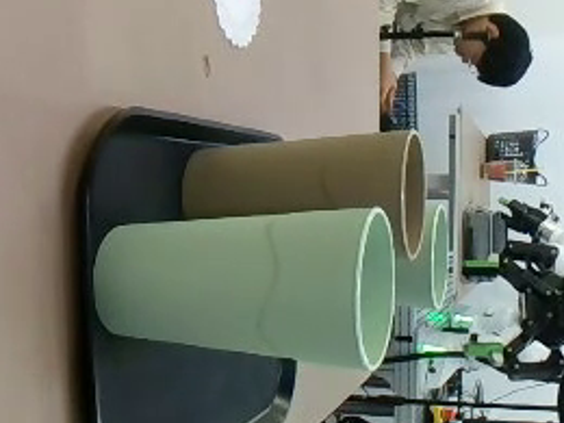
Depth check: which is nearer the camera, pixel column 150, row 66 or pixel column 29, row 70? -> pixel column 29, row 70
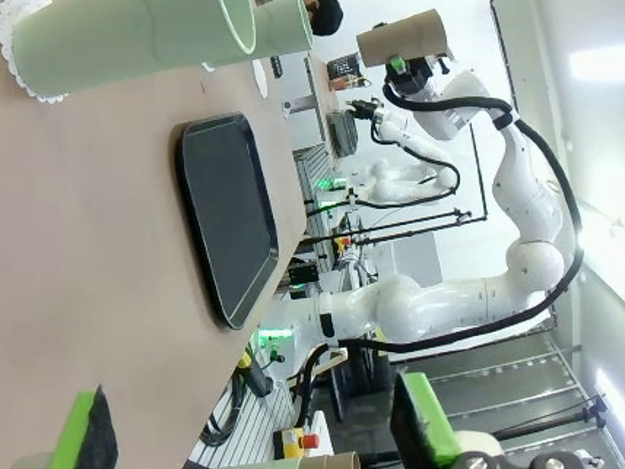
Depth check: which is nearer the camera, pixel column 567, row 368 or pixel column 38, row 412? -> pixel column 38, row 412
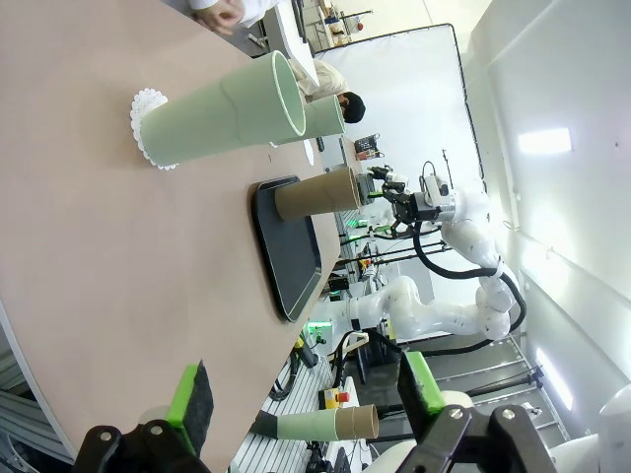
Depth check: which is nearer the camera, pixel column 563, row 389 or pixel column 245, row 370? -> pixel column 245, row 370
